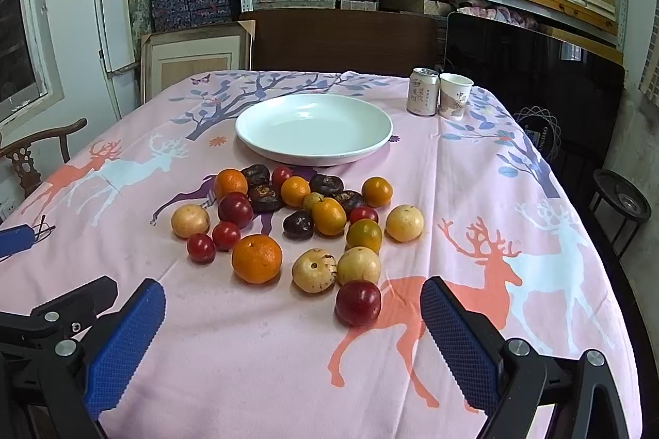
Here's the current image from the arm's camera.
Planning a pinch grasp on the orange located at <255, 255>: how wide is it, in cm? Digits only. 4.8
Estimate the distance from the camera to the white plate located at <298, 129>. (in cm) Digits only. 55.4
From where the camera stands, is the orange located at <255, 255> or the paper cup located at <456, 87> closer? orange
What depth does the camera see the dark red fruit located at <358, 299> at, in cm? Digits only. 25.4
